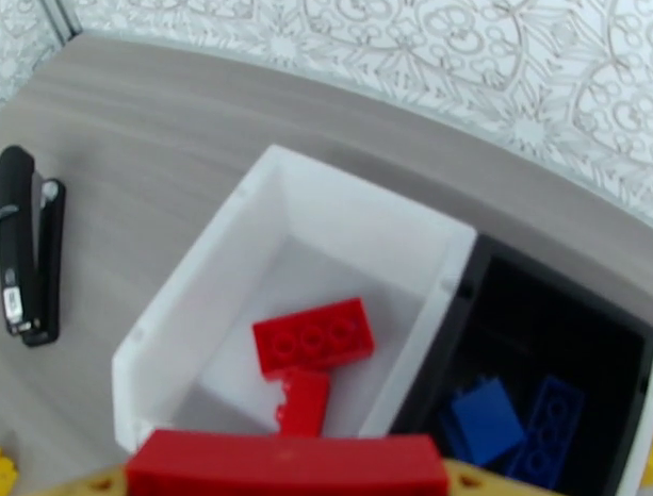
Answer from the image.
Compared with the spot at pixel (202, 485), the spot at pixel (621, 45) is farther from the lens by 173mm.
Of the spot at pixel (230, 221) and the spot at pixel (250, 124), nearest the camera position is the spot at pixel (230, 221).
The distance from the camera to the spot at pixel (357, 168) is 331mm.
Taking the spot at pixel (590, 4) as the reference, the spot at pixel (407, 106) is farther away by 176mm.
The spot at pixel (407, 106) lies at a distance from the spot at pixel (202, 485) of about 392mm.
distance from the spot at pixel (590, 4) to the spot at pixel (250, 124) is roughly 291mm
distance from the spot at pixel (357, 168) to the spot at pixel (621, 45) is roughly 233mm
